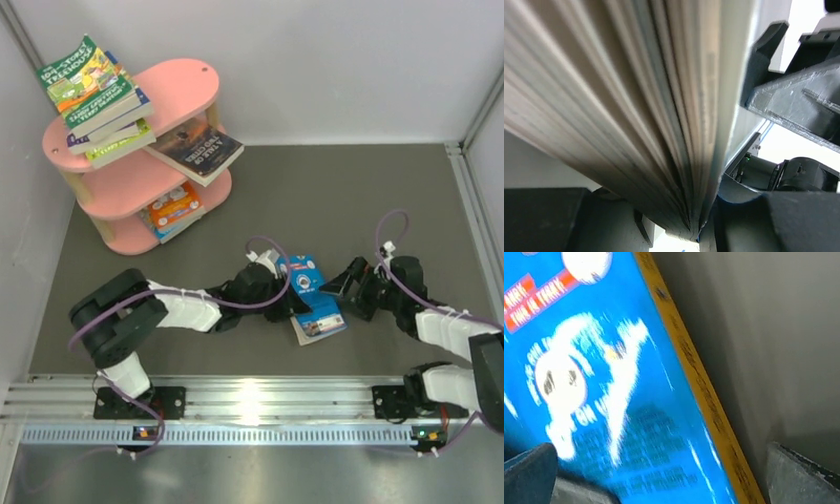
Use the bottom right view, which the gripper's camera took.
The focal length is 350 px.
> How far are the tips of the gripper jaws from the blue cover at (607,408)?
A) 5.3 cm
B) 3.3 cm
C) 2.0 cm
B) 3.3 cm
